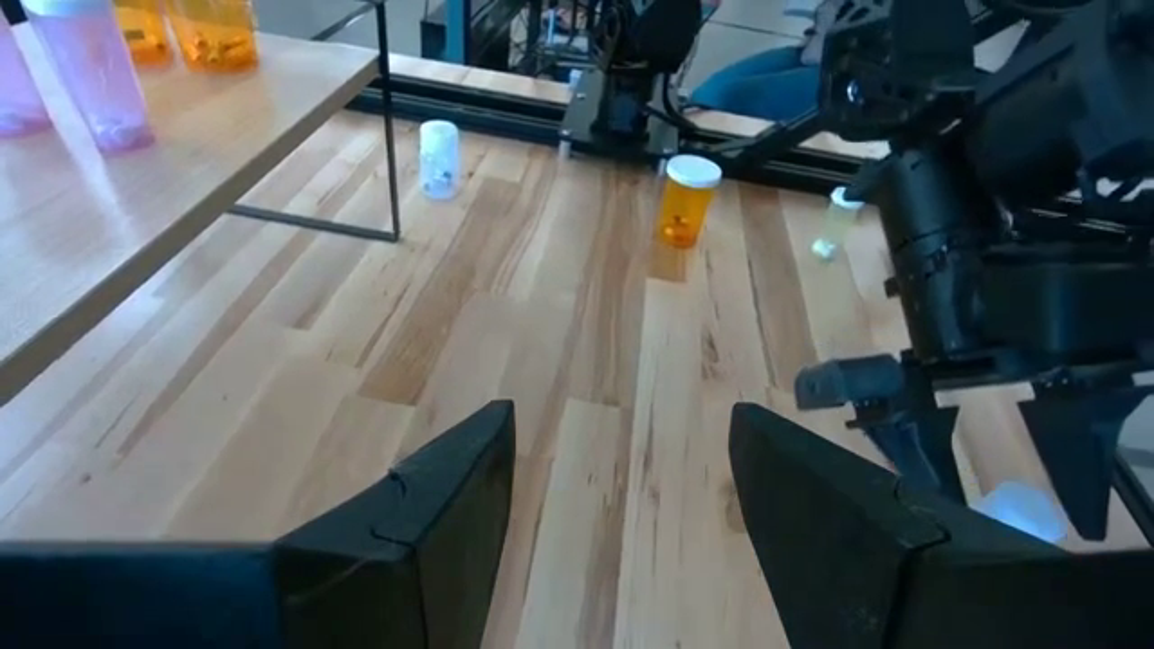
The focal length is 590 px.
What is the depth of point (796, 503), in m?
0.082
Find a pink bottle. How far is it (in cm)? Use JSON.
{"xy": [85, 56], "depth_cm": 23.1}
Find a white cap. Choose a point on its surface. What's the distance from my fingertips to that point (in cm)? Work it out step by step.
Where the fingertips would meet: pixel (635, 431), depth ≈ 11.0 cm
White cap: pixel (695, 172), depth ≈ 49.0 cm
Forward = object depth - fingertip depth = 49.0 - 11.0 = 38.0 cm
Right of the fingertips ≈ 8.6 cm
Down from the fingertips ≈ -15.1 cm
Straight-line distance = √(forward² + right² + down²) = √(38.0² + 8.6² + (-15.1)²) = 41.8 cm
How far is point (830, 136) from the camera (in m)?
0.727
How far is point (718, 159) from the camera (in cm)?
61.6
